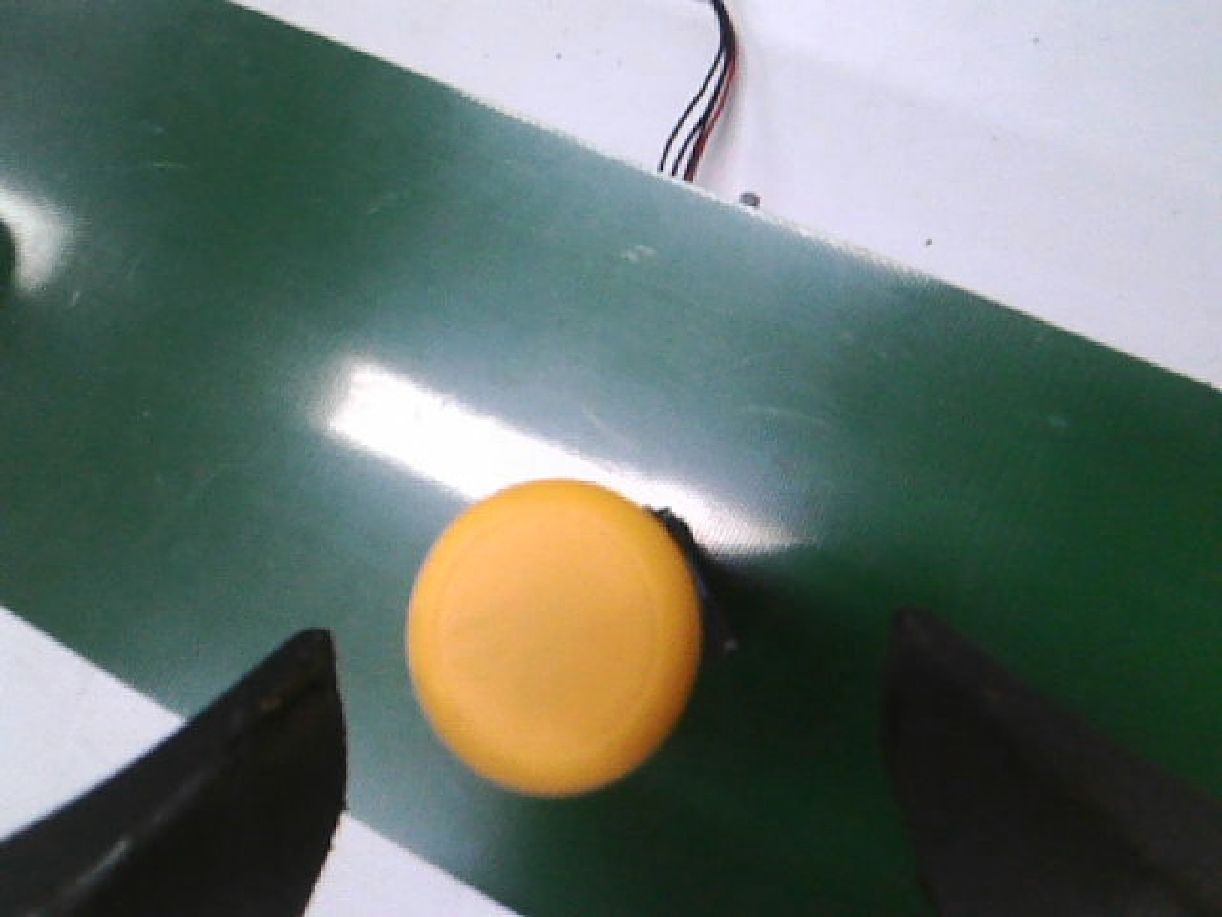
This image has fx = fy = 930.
Hey, how wide's the yellow button at (554, 612) in centimeters?
Answer: 4.0
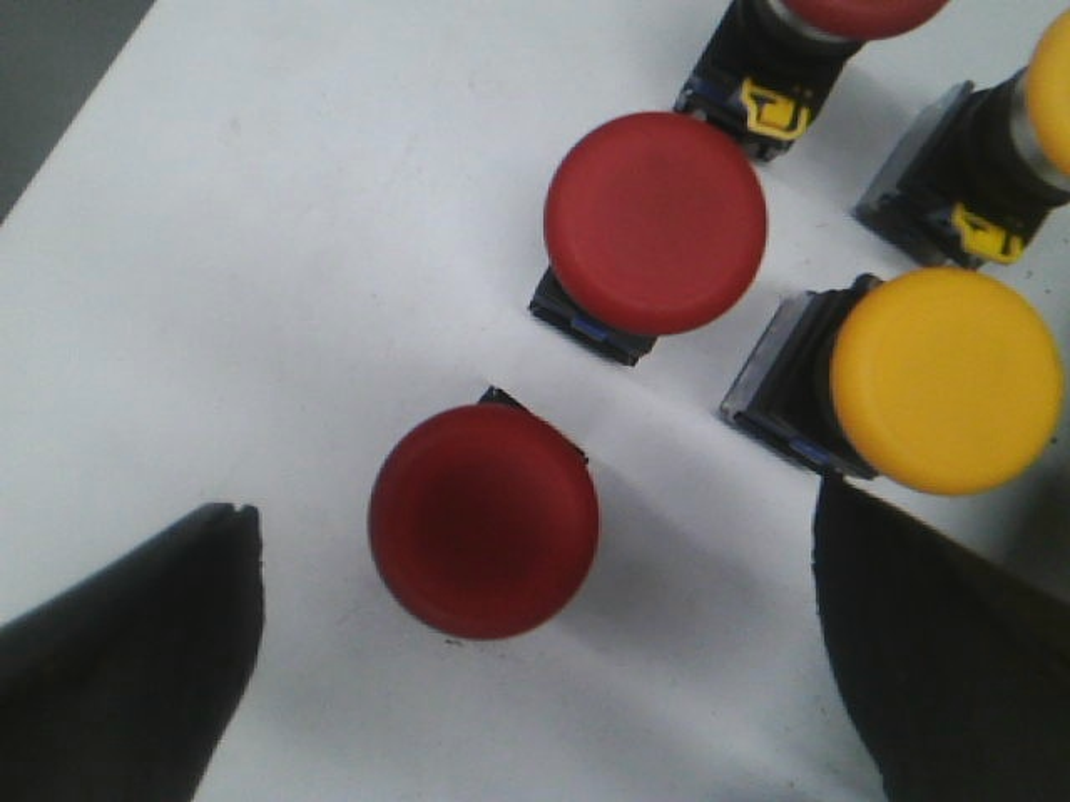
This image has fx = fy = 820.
Hey, how wide's the red button at (656, 201) in centimeters?
Answer: 3.7
